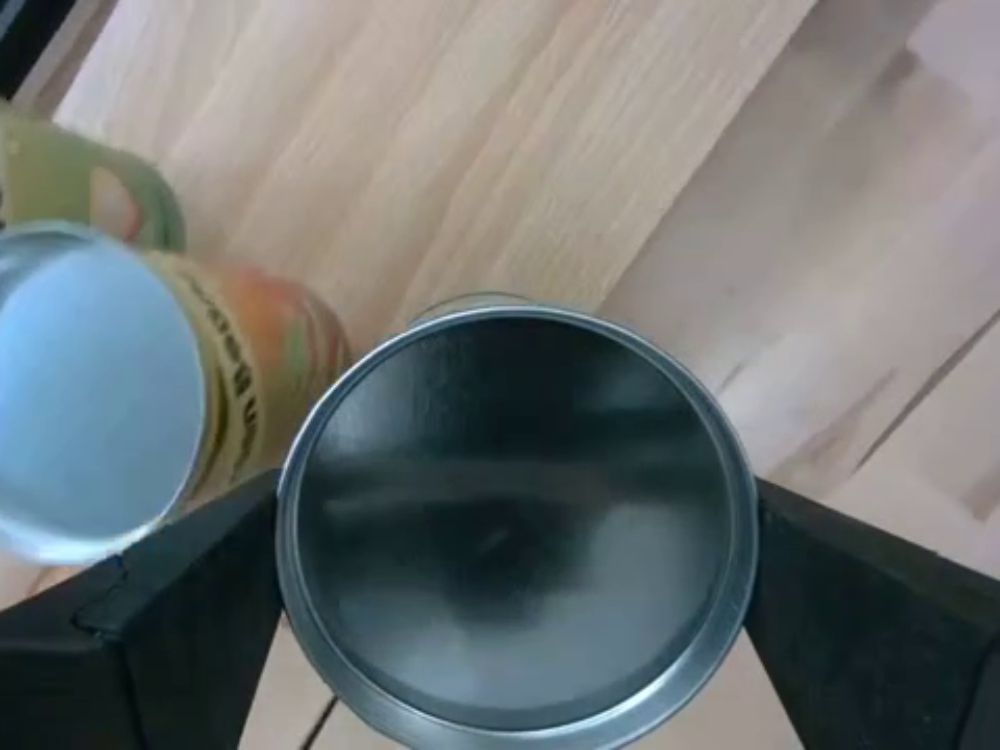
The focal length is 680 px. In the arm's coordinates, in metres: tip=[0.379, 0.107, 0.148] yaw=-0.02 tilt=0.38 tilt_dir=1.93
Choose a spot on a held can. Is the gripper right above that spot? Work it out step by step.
Held can: at (517, 546)
Spot straight below the gripper: (507, 499)
Gap right in the image: about 0.002 m
Gap up in the image: about -0.004 m
Image right, in the arm's axes = (cos(yaw), sin(yaw)) = (cos(-0.02), sin(-0.02)) = (1.000, -0.020)
Image up, in the arm's axes = (-sin(yaw), cos(yaw)) = (0.020, 1.000)
Move = gap right * image right + gap up * image up = 0.002 * (1.000, -0.020) + (-0.004) * (0.020, 1.000) = (0.002, -0.004) m
Target = tip + move = (0.379, 0.107) + (0.002, -0.004) = (0.381, 0.103) m
Distance to move = sqrt(0.002^2 + (-0.004)^2) = 0.004 m
Lined up (within 0.02 m)? 0.004 < 0.02, so yes
